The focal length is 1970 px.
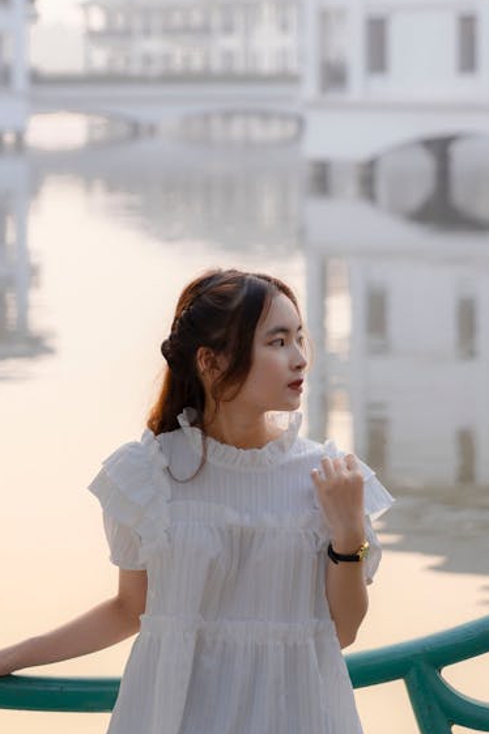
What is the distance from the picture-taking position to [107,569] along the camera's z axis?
26.0 feet

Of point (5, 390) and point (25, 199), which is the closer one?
point (5, 390)

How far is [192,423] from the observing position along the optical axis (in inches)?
95.2

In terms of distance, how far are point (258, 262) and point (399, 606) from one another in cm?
1398

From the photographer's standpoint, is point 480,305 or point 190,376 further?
point 480,305

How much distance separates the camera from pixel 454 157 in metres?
47.0

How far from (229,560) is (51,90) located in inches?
2008

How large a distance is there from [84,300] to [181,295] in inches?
622

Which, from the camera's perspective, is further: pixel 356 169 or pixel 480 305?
pixel 356 169

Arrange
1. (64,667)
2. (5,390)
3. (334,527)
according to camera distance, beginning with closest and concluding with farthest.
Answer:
(334,527) < (64,667) < (5,390)

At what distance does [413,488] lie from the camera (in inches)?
379

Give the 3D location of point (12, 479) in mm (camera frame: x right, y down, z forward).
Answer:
(-1166, 565, 9881)

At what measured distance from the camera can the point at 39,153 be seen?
51738mm

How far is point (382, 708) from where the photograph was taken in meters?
6.31

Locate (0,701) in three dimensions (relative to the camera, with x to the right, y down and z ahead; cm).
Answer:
(-29, 40, 232)

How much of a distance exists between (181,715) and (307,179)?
35994 mm

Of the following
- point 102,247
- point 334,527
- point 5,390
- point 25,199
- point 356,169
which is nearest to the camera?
point 334,527

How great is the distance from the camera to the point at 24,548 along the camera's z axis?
8.30m

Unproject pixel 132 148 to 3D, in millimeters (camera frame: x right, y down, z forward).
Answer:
(-3098, -6050, 54627)

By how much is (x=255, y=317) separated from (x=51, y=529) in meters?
6.45

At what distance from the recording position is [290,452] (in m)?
2.38

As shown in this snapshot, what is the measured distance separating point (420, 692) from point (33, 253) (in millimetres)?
20786

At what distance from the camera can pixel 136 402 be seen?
12.2 meters
